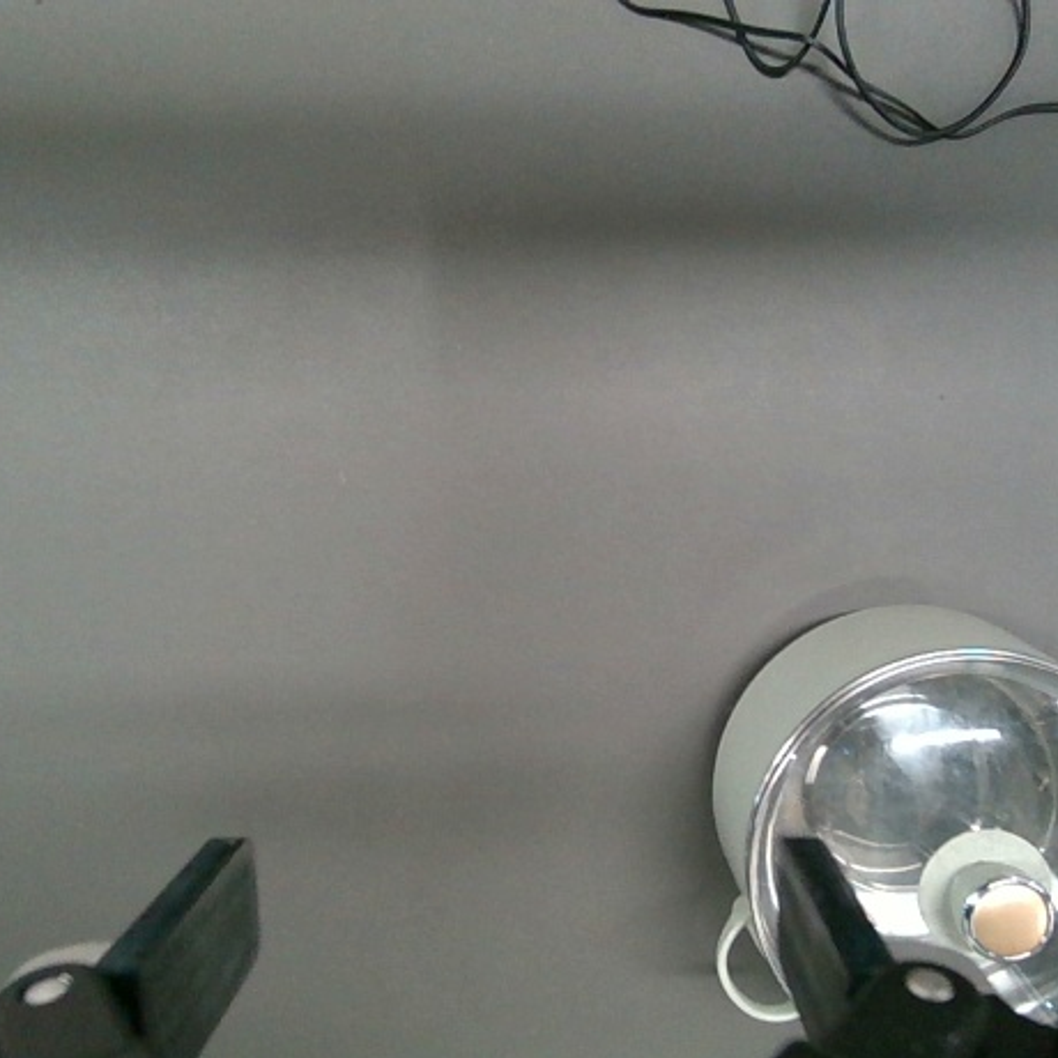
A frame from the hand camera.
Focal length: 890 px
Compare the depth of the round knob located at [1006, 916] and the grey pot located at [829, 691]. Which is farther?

The grey pot.

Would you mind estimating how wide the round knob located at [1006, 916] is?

Roughly 3.9 centimetres.

